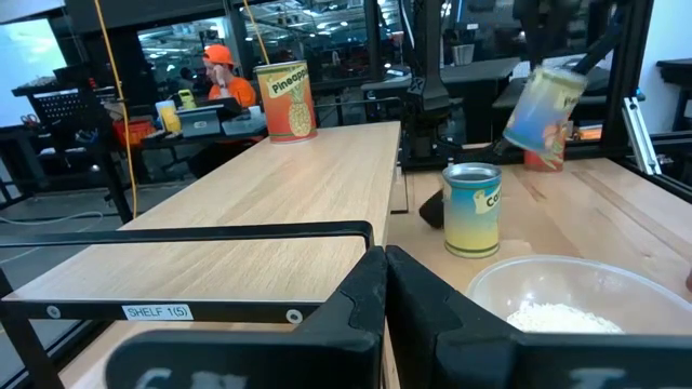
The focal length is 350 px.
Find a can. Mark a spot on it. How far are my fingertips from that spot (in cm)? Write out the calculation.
Where the fingertips would meet: at (381, 258), depth ≈ 11.0 cm
Can: at (471, 192), depth ≈ 39.3 cm
Forward = object depth - fingertip depth = 39.3 - 11.0 = 28.3 cm
Right of the fingertips ≈ 12.8 cm
Down from the fingertips ≈ -2.5 cm
Straight-line distance = √(forward² + right² + down²) = √(28.3² + 12.8² + (-2.5)²) = 31.2 cm
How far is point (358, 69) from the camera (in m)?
3.393
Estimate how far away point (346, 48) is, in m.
3.339
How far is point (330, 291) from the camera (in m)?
0.152
